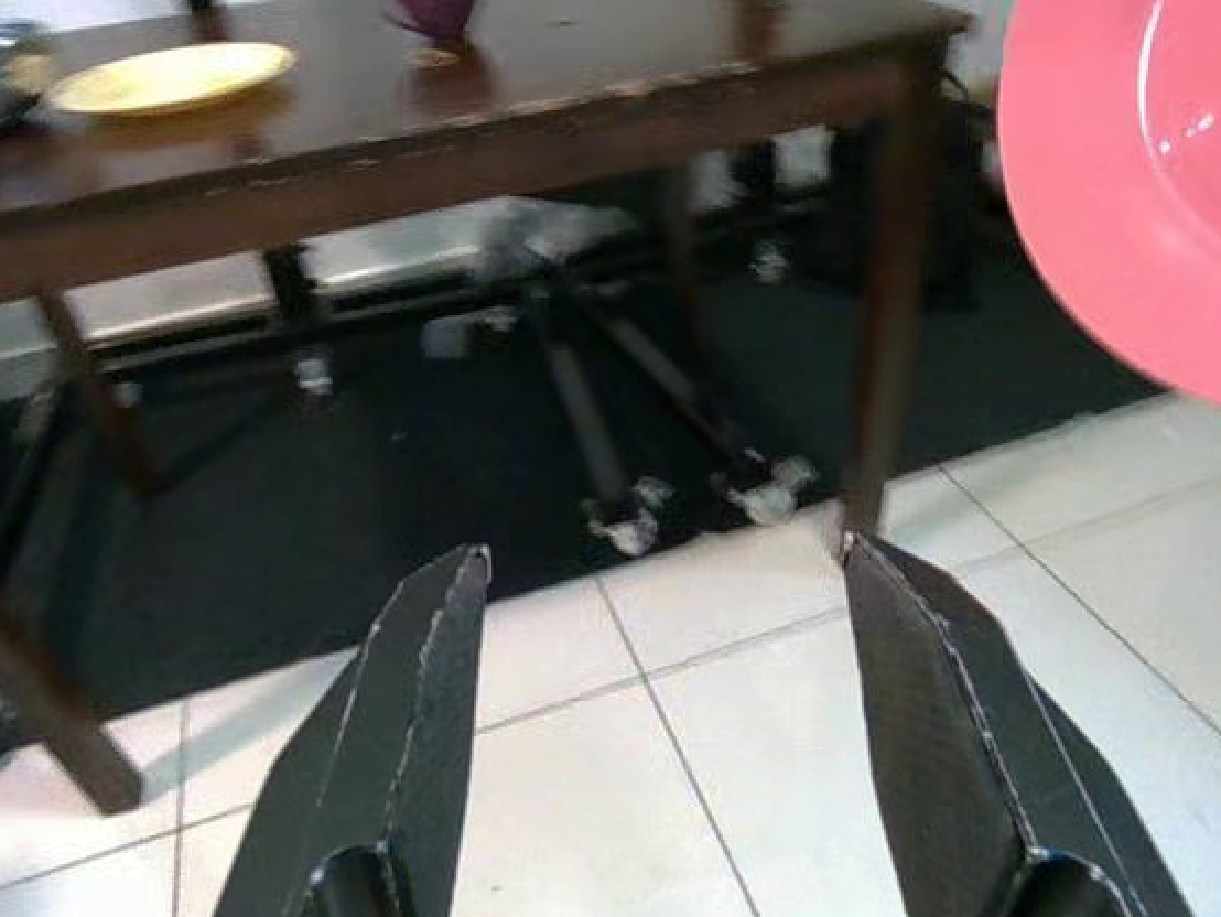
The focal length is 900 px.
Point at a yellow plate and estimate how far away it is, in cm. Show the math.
Pixel: (166, 80)
Edges: (47, 99), (293, 61)
Size in pixels = √((293 − 47)² + (99 − 61)²) = 249 px
True size ≈ 21.6 cm
Depth = focal length × true size / size in pixels = 900 × 21.6 / 249 = 78.1 cm
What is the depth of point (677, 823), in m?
0.906
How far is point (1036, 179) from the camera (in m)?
0.272
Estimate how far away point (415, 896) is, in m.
0.073
